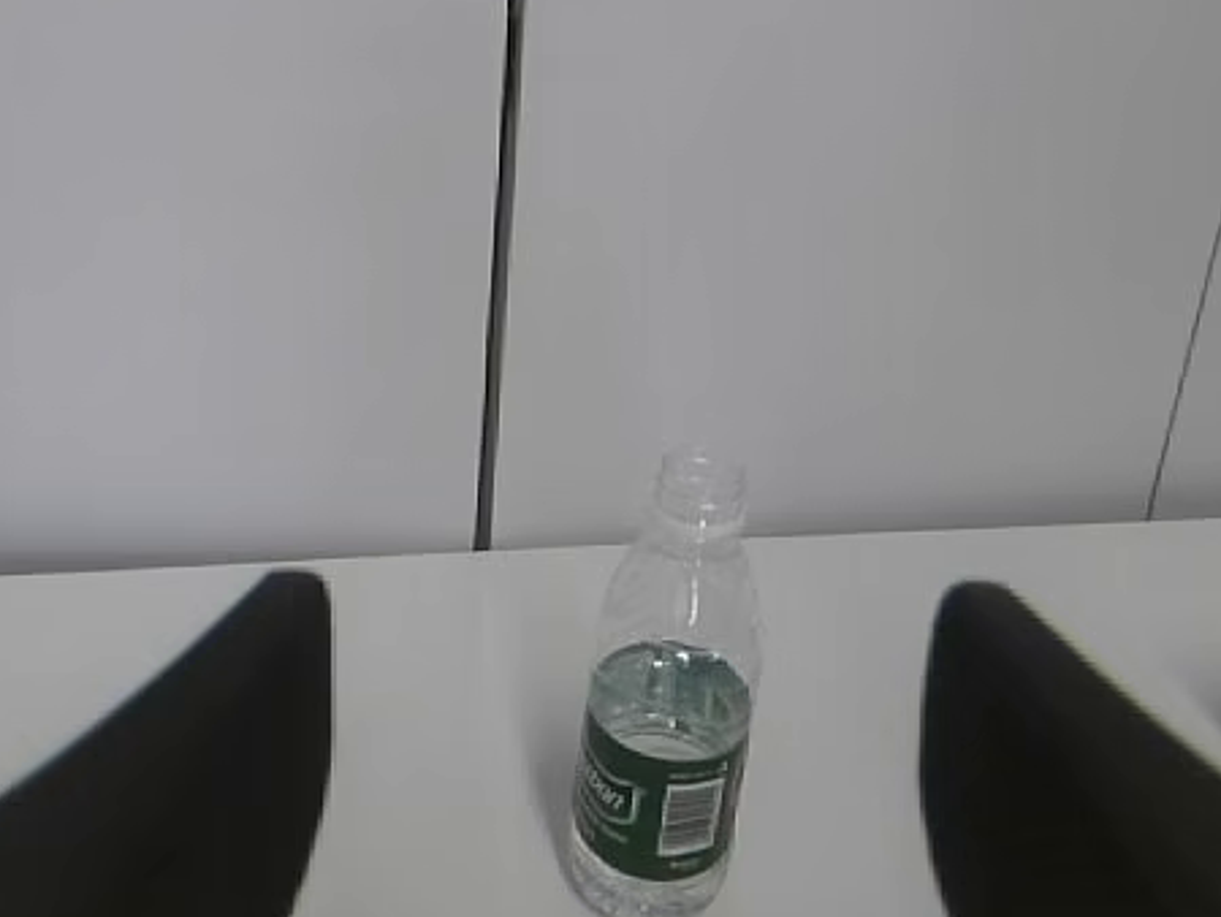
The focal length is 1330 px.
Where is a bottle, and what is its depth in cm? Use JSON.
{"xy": [663, 750], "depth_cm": 43.9}
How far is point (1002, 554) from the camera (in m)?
0.73
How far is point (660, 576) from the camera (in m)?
0.44
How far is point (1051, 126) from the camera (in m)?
0.68
